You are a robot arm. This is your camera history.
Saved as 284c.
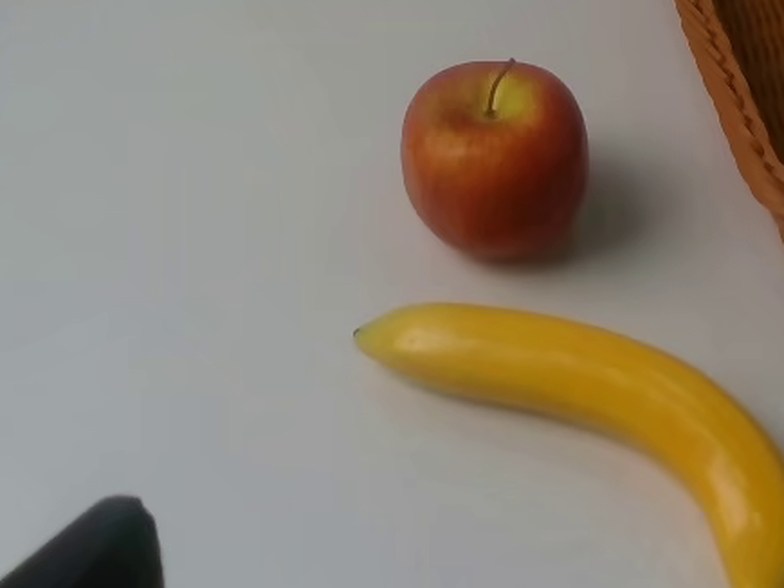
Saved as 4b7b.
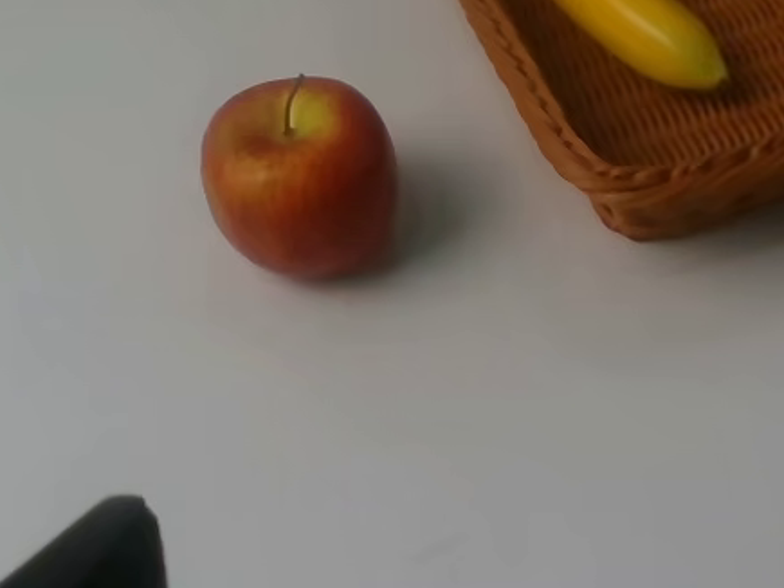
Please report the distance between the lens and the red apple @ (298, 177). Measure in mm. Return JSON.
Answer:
{"answer_mm": 425}
